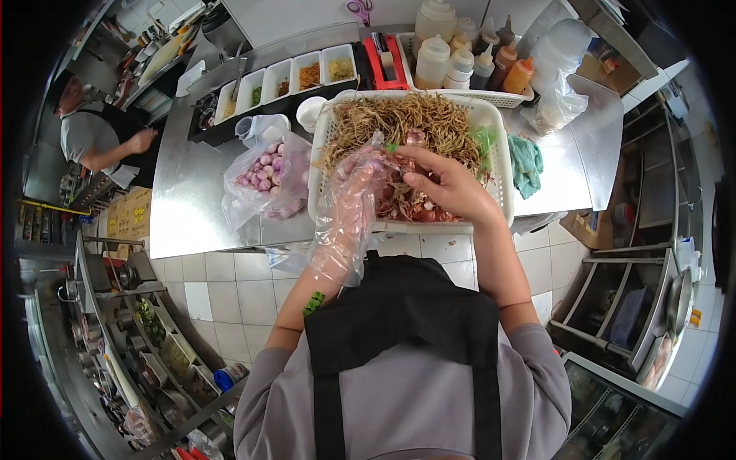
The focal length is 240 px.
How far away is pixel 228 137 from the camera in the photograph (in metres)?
0.508

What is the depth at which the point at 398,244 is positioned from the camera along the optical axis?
127.8 centimetres

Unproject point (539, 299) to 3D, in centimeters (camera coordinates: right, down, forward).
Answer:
(101.3, 38.4, 111.8)

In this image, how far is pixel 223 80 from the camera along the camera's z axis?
468mm

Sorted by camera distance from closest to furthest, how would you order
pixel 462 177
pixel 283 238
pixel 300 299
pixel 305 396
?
pixel 305 396, pixel 462 177, pixel 300 299, pixel 283 238

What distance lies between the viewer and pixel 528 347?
0.709 ft

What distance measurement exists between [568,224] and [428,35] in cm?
136.4

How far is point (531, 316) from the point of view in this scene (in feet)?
0.974

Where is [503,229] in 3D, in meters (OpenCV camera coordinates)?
(0.170, -0.008, 0.270)

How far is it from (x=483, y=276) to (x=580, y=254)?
1.348 m

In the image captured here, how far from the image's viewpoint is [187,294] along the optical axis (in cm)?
137.6

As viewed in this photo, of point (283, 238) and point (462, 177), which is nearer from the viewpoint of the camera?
point (462, 177)

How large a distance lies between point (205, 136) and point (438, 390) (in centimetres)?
70.3

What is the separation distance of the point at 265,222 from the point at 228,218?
0.165m

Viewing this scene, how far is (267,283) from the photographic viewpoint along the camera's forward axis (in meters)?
1.411

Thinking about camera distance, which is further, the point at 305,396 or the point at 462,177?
the point at 462,177

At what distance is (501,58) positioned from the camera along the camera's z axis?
13.44 inches

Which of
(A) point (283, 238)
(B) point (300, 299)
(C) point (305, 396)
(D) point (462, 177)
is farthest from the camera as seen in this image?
(A) point (283, 238)

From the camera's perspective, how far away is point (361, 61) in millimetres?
414

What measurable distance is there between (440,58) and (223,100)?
53.2 cm

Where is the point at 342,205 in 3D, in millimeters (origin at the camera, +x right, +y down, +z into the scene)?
(-38, -38, 293)

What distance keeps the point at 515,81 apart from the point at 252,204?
58.9 cm
